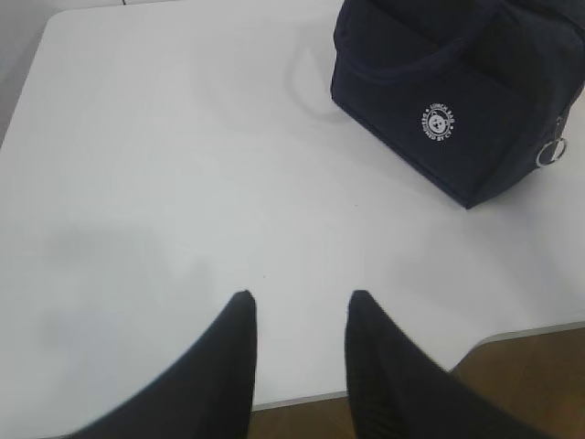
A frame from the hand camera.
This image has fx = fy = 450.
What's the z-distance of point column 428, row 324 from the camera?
14.4 in
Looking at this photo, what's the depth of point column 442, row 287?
15.2 in
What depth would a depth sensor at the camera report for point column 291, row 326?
14.5 in
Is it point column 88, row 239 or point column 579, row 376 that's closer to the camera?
point column 579, row 376
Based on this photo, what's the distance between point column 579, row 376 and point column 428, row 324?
4.4 in
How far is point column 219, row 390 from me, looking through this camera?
2.9 in
